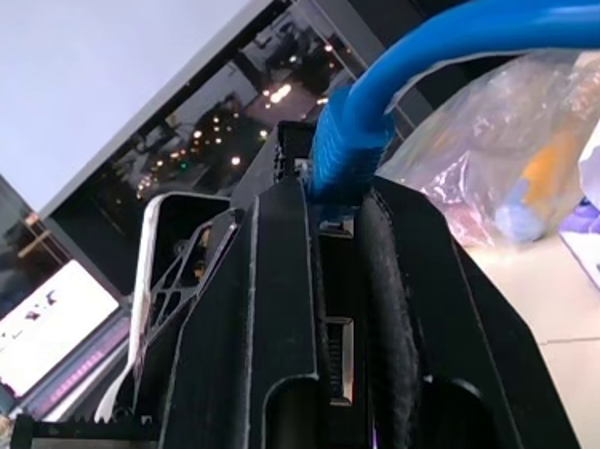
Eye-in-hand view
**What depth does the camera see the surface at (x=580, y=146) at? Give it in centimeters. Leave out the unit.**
48.6

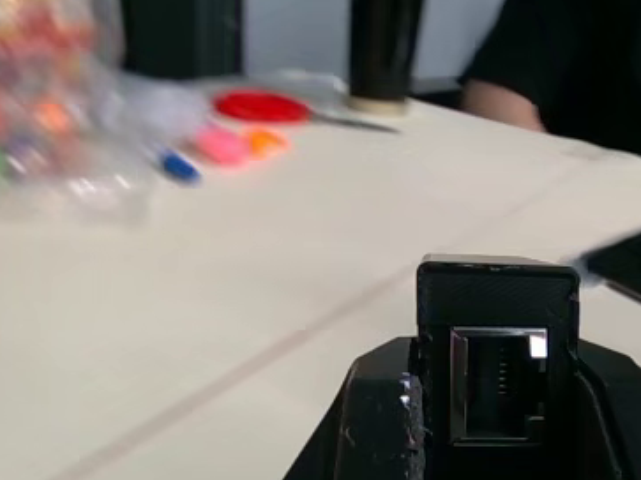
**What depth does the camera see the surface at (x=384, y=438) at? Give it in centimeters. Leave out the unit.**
6.7

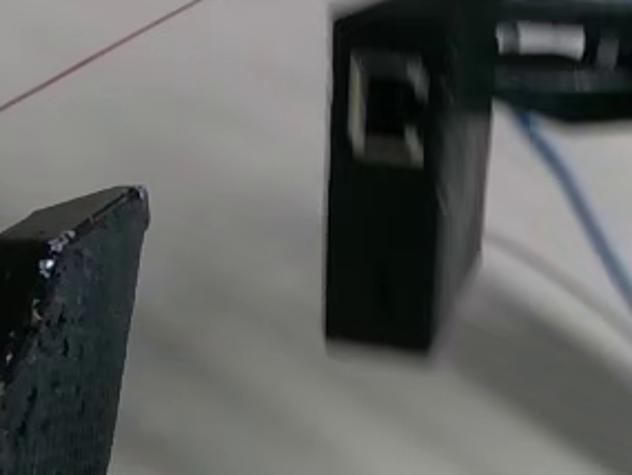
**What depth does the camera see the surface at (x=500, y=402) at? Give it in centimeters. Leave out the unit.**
30.2

